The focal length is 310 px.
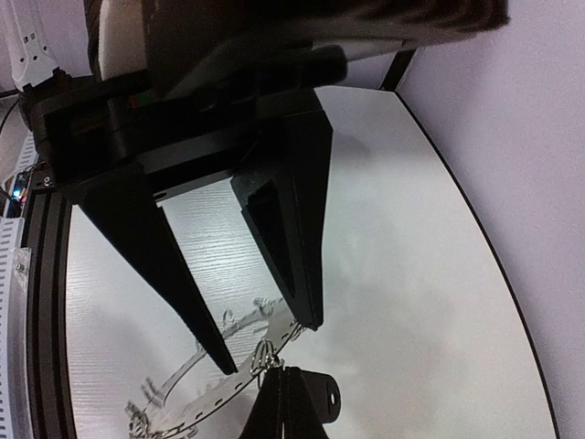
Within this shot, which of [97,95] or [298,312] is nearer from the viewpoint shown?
[97,95]

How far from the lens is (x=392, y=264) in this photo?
17.56 inches

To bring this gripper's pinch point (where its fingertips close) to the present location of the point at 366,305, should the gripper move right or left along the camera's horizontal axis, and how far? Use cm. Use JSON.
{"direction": "right", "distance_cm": 11.1}

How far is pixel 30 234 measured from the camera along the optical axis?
1.131 ft

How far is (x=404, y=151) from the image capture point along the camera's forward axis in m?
0.603

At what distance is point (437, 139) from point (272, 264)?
678 millimetres

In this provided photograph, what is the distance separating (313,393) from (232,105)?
0.339ft

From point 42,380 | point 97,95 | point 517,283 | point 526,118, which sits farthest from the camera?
point 517,283

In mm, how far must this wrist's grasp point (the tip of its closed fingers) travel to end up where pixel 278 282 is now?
48

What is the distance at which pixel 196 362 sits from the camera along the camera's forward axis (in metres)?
0.319

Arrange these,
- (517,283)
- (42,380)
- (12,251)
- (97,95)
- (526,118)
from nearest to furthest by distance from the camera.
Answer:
1. (97,95)
2. (42,380)
3. (12,251)
4. (526,118)
5. (517,283)

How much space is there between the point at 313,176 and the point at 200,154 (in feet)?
0.123

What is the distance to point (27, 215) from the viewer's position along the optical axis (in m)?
0.357

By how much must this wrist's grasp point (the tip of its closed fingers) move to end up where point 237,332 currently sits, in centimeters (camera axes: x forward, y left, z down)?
(25.5, 5.6, 8.0)

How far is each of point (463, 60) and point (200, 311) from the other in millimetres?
726

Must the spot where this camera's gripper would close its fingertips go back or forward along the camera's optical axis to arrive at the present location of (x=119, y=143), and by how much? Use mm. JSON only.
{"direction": "back", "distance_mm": 18}

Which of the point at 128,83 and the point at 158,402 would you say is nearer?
the point at 128,83

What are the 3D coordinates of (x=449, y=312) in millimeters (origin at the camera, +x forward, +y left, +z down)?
(420, -252, 141)

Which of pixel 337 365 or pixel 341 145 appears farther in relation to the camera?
pixel 341 145

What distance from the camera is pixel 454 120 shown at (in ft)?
1.983

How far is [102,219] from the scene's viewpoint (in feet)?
0.241

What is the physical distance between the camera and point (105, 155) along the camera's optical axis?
0.077 m

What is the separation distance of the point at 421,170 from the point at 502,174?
0.168 meters

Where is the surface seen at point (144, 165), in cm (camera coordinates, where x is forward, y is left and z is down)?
(8.5, 4.1, -1.6)

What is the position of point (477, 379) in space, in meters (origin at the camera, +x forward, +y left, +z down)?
(0.366, -0.290, 0.238)

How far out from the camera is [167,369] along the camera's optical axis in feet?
1.008

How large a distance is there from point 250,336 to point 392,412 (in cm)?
20.5
